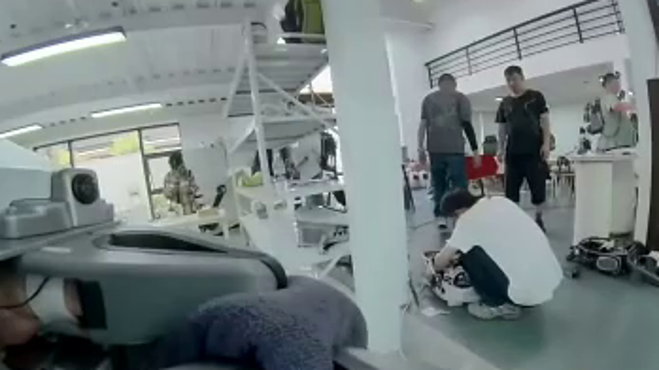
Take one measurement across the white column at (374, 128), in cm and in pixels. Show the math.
Physical size ≈ 30.1 cm
Endpoints: (341, 132), (397, 126)
Size in the image = √((397 − 341)² + (132 − 126)²) = 56 px
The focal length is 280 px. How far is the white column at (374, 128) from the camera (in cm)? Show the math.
Distance = focal length × physical size ÷ size in the image = 280 × 30.1 ÷ 56 = 150.5 cm
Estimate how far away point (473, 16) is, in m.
5.863
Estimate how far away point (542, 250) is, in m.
1.122
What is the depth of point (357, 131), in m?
1.425
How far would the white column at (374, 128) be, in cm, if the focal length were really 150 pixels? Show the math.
Distance = focal length × physical size ÷ size in the image = 150 × 30.1 ÷ 56 = 80.6 cm
